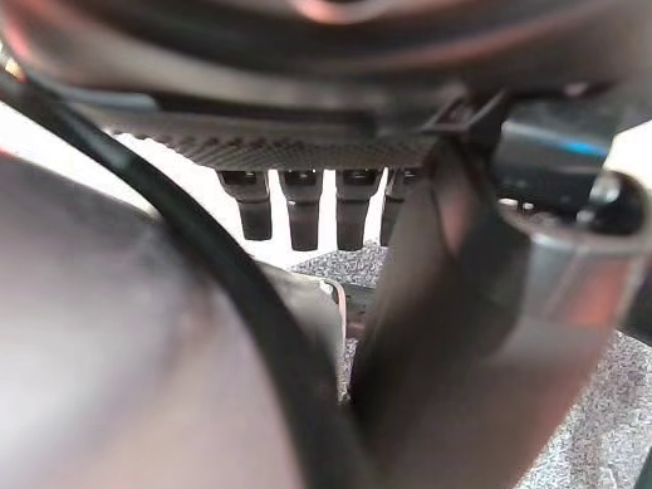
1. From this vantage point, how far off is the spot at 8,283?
0.061 m
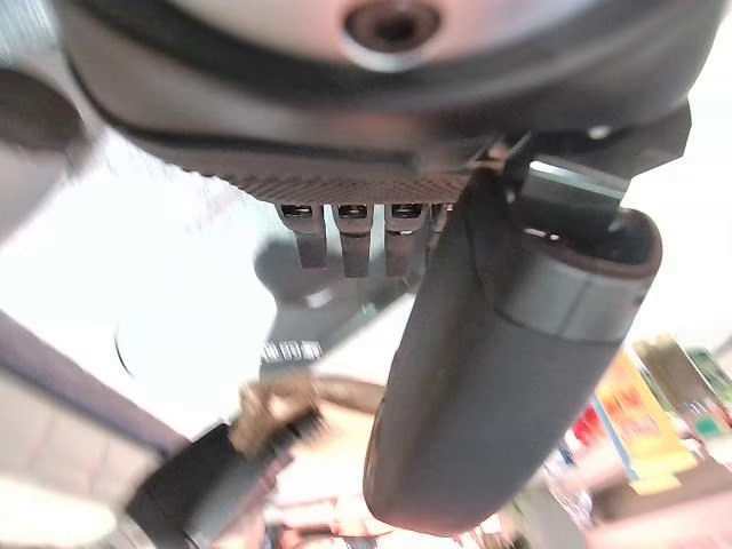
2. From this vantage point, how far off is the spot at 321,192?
0.084 m
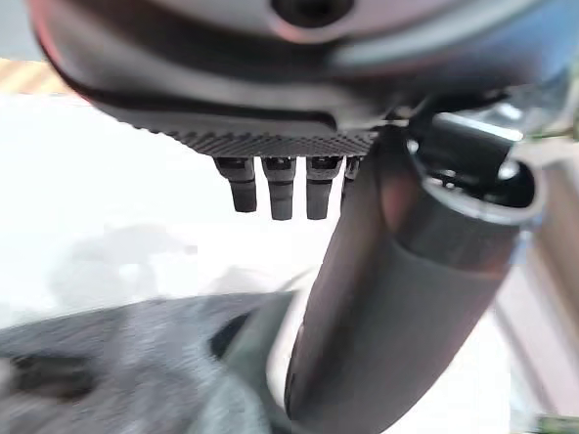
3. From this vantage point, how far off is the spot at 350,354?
0.076 m
